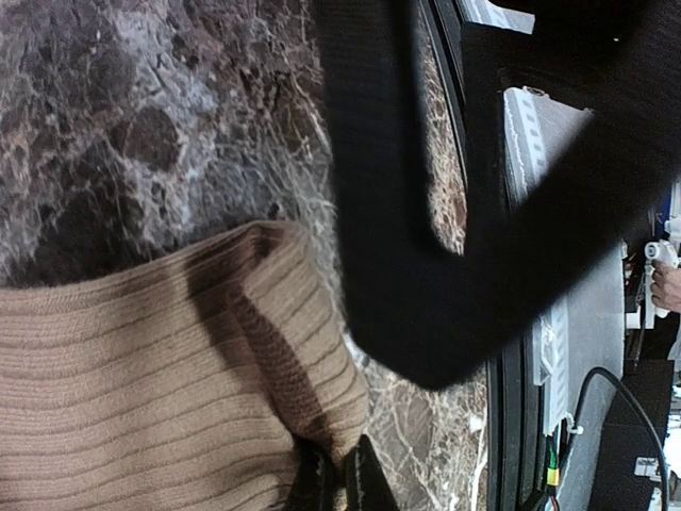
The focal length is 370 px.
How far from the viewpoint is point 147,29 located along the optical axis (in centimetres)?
7.4

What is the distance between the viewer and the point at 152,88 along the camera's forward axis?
0.247 feet

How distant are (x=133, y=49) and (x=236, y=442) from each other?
0.100 m

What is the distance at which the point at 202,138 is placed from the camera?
8.4 centimetres

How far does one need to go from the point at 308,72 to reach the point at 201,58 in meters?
0.035

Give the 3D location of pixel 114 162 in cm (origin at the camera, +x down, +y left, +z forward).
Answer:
(-2.1, 4.9, 7.0)

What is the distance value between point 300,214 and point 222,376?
0.048 meters

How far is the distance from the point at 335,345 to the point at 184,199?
0.161ft

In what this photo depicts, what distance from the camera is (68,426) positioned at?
56 millimetres

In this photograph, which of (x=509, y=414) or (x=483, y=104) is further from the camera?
(x=509, y=414)

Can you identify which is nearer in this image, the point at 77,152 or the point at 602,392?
the point at 77,152

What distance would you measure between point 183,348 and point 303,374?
0.088ft

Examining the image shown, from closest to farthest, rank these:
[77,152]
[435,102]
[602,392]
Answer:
[77,152]
[435,102]
[602,392]

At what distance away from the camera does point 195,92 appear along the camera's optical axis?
0.082m

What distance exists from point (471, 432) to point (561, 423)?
15.3 cm

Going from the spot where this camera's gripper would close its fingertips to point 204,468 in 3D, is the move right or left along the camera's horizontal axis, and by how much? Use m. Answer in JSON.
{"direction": "left", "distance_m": 0.032}

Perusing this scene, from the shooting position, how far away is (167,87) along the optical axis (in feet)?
0.256

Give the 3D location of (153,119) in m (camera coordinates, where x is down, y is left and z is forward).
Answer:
(-0.033, 0.042, 0.076)

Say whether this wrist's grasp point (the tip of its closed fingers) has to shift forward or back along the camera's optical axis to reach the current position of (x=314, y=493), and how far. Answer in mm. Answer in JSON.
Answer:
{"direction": "back", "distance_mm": 28}

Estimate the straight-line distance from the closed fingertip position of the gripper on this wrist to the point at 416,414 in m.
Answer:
0.044

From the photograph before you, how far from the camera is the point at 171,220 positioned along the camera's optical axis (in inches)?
3.07

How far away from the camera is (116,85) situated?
7.0 cm

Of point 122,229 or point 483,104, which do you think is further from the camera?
point 483,104

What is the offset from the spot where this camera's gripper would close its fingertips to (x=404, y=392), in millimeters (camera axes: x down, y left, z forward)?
(-6, -23, 29)

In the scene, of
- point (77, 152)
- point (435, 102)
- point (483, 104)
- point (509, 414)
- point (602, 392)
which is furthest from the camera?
point (602, 392)

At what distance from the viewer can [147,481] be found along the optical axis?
6.4cm

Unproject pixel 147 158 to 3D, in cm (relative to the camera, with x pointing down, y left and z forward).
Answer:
(-2.3, 4.2, 7.5)
